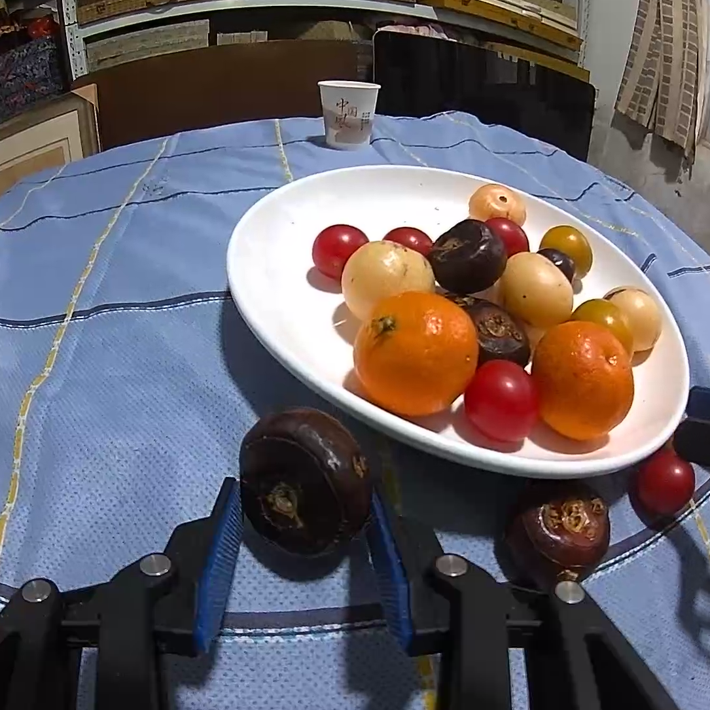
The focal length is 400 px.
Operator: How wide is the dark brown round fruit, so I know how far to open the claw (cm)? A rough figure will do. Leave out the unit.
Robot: 4
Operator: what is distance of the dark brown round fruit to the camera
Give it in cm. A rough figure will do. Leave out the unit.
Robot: 10
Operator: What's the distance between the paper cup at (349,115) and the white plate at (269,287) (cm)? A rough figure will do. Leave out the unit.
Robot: 34
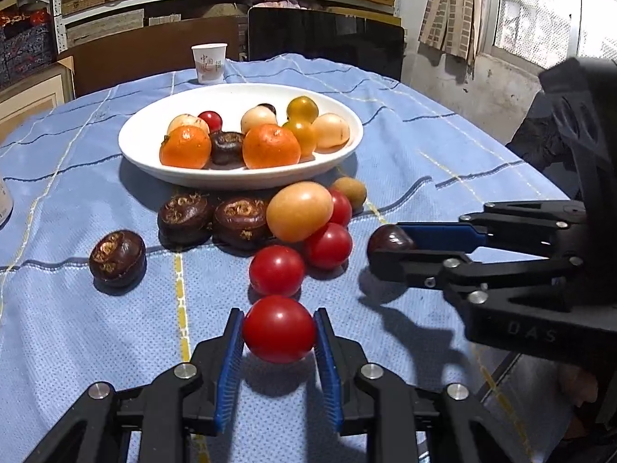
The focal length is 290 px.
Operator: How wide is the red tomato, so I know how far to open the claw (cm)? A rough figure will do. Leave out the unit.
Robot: 3
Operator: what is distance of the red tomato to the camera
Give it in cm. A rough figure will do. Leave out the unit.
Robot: 10
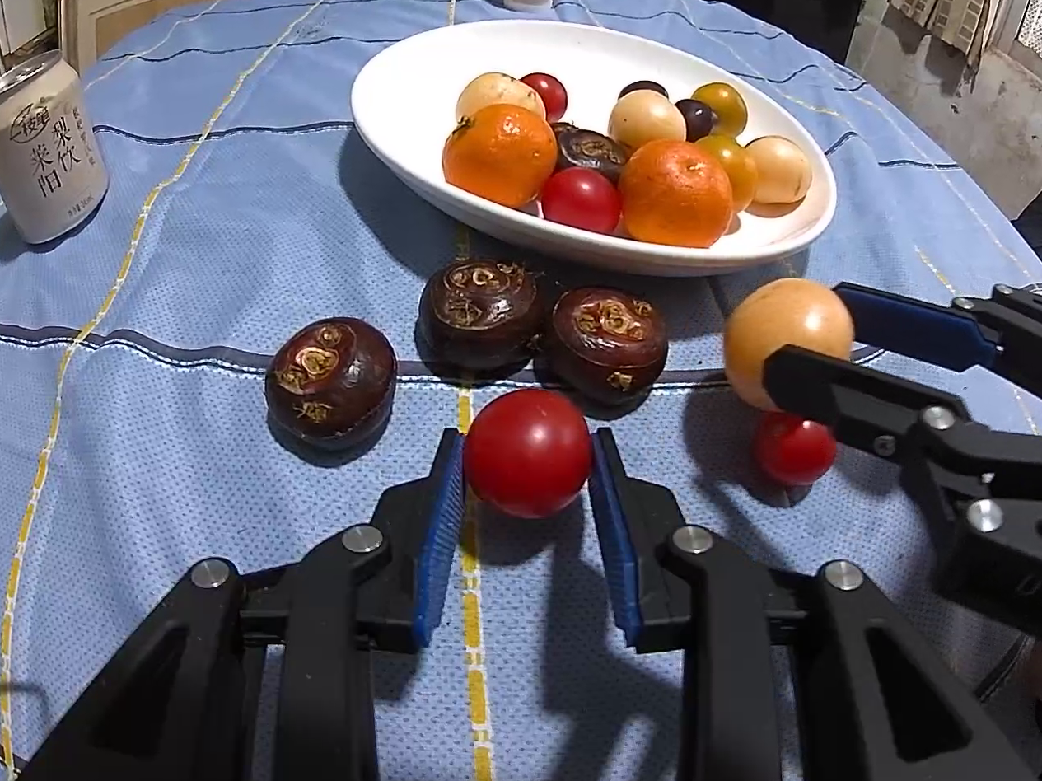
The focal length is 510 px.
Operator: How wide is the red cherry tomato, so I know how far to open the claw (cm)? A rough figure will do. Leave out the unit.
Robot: 3
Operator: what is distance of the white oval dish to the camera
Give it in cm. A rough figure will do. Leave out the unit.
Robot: 25
